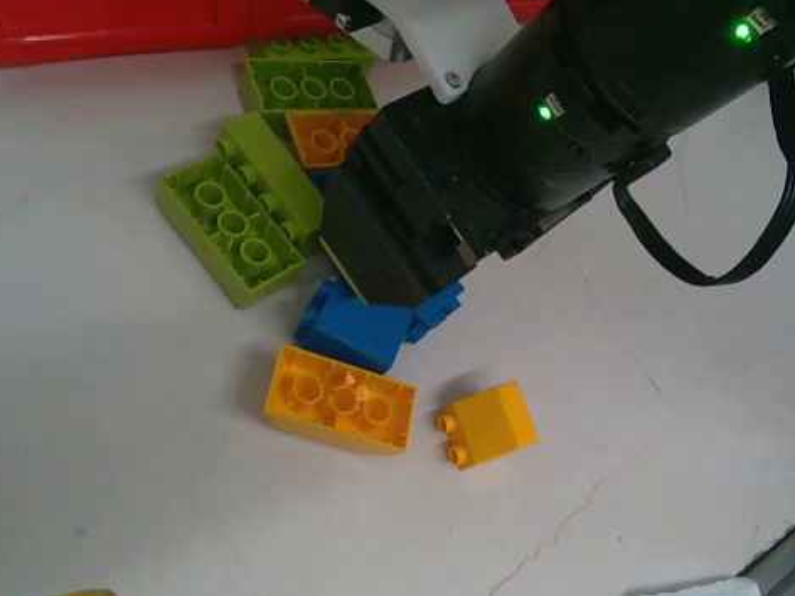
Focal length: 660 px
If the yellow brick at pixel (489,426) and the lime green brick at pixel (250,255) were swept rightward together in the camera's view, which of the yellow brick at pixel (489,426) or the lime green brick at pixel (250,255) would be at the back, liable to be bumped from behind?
The lime green brick
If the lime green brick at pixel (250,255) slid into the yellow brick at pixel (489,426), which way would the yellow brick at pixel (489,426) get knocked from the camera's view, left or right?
Right
